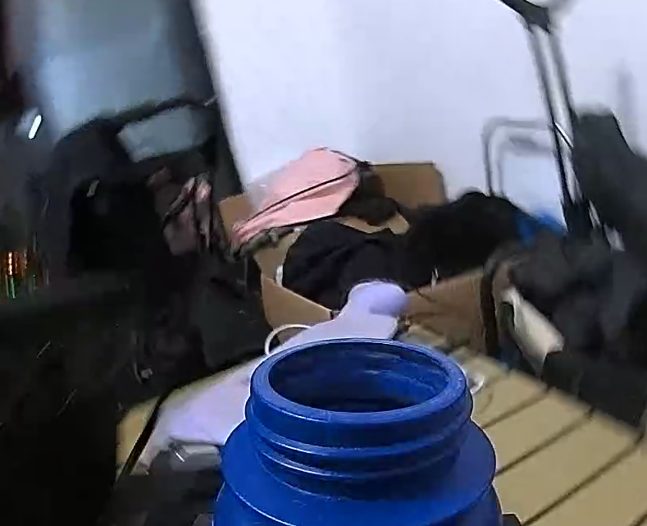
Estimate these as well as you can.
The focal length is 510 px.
Of the pair the spot at pixel x=178, y=259 and the spot at pixel x=6, y=97, the one farther out is the spot at pixel x=6, y=97.
The spot at pixel x=484, y=416 is at a depth of 0.432 meters.
Of the spot at pixel x=467, y=488 and the spot at pixel x=161, y=498, the one farther from the camera is the spot at pixel x=161, y=498.
By my estimate, the spot at pixel x=100, y=228 is 1.016 meters from the camera.
The spot at pixel x=426, y=106 lies at roughly 1.385 meters from the camera.
The distance from the spot at pixel x=467, y=488 to the spot at pixel x=100, y=228 is 1.068 meters.
